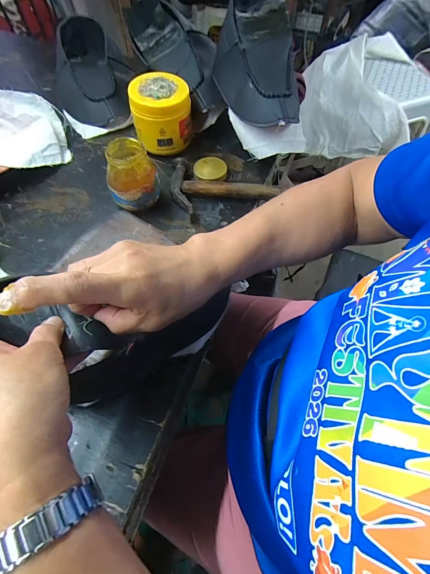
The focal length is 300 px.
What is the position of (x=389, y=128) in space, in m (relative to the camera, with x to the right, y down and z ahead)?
(0.506, -0.461, 0.873)

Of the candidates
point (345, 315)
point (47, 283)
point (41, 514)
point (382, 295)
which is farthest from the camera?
point (345, 315)

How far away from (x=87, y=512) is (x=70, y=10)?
2.459 m

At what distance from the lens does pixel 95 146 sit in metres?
0.535

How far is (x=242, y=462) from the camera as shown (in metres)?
0.313

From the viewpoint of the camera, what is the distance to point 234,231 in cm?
28.7

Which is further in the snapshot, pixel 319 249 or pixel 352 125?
pixel 352 125

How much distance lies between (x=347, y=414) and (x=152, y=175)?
372 mm

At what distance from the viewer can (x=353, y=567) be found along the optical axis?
0.495ft

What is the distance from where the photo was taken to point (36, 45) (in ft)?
2.492

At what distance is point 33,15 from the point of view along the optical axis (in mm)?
1586

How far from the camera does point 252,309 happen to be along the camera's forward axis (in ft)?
1.849

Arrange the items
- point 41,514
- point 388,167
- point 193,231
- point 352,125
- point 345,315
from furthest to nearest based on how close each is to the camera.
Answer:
point 352,125, point 193,231, point 388,167, point 345,315, point 41,514

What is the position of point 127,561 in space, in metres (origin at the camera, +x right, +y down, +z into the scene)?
(-0.047, 0.149, 0.162)

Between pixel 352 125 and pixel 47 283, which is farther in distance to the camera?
pixel 352 125

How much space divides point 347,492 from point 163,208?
0.404m

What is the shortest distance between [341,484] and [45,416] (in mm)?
172

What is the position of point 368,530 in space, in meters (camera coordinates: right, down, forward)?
(0.077, 0.123, 0.152)

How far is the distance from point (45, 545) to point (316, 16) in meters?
2.177

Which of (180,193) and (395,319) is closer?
(395,319)

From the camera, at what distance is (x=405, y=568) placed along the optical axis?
133mm

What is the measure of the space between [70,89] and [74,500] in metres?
0.655

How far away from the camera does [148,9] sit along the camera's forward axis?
54.5cm
